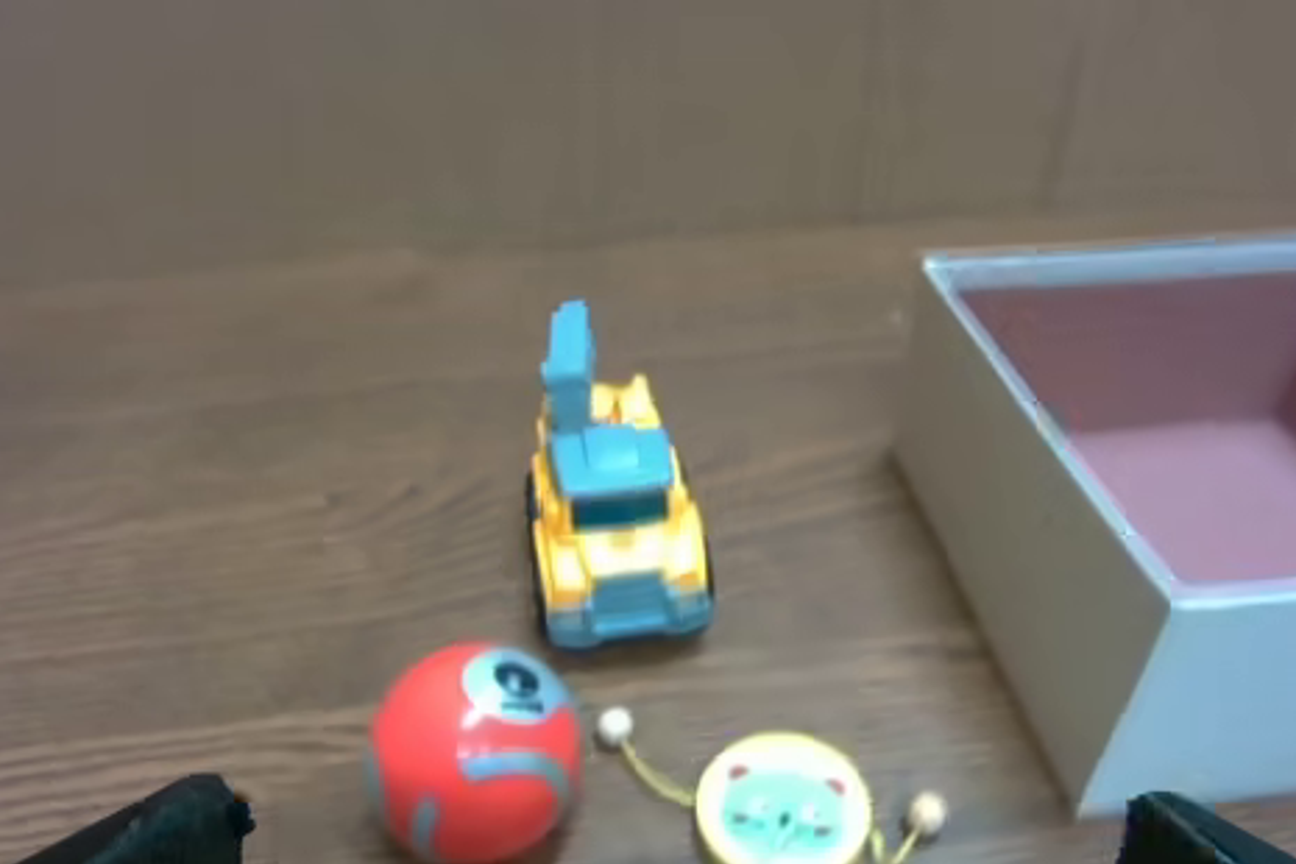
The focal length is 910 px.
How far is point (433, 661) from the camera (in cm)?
24.9
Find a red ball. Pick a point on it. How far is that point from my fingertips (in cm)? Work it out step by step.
Where the fingertips would meet: at (675, 824), depth: about 9.5 cm
Red ball: at (477, 720), depth: about 23.2 cm
Ahead = object depth - fingertip depth = 23.2 - 9.5 = 13.7 cm
Right of the fingertips: about -5.2 cm
Down from the fingertips: about 2.2 cm
Straight-line distance = sqrt(ahead^2 + right^2 + down^2) = sqrt(13.7^2 + (-5.2)^2 + 2.2^2) = 14.8 cm
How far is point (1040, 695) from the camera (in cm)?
28.6
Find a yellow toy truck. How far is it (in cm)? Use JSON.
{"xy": [620, 556], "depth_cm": 29.8}
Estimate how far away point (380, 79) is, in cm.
51.9
